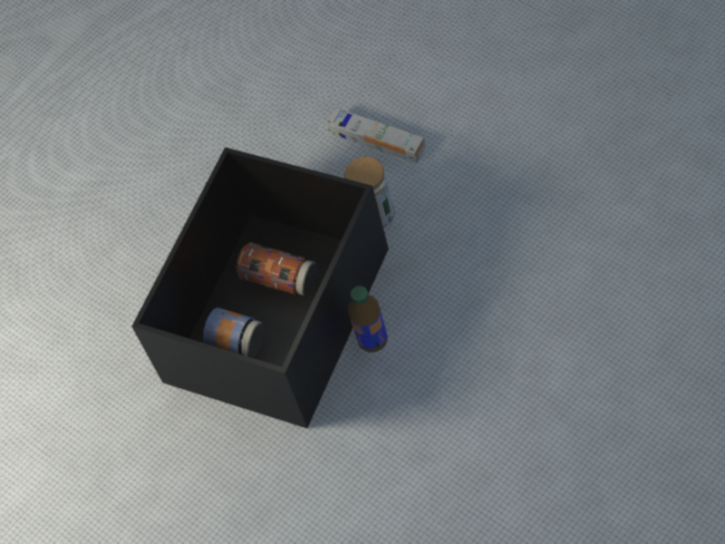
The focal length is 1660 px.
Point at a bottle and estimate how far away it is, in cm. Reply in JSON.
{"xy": [367, 320], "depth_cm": 297.0}
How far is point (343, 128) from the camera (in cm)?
330.1
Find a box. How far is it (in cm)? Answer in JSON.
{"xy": [376, 135], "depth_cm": 328.0}
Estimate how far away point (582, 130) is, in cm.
325.6
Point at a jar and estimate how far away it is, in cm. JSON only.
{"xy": [276, 269], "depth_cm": 311.1}
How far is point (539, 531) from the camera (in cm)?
284.4
